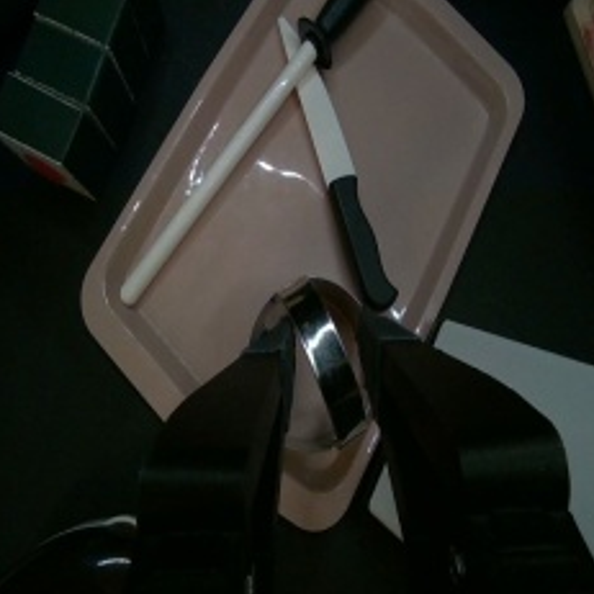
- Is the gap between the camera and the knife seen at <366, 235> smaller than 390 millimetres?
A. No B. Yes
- B. Yes
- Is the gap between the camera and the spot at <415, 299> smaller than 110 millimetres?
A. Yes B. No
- B. No
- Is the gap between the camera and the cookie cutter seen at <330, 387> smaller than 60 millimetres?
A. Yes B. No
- B. No
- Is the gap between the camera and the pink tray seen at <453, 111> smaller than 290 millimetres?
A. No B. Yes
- B. Yes
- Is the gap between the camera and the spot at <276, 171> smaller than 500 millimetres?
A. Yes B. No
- A. Yes
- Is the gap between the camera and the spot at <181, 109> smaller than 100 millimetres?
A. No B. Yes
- A. No
